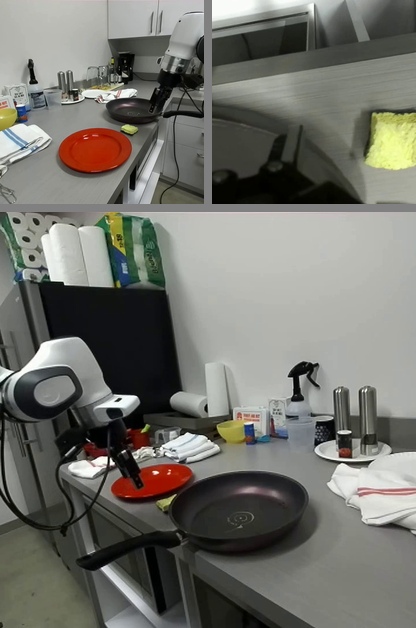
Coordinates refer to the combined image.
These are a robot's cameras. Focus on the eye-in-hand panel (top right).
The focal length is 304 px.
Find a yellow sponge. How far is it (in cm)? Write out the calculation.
Pixel: (396, 141)
Edges: (389, 169), (400, 110)
Apparent span = √((400 − 389)² + (169 − 110)²) = 60 px
Real span ≈ 6.3 cm
Distance = focal length × real span / apparent span = 304 × 6.3 / 60 = 31.9 cm
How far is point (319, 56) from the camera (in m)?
0.28
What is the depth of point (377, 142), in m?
0.29
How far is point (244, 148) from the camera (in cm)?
31.1
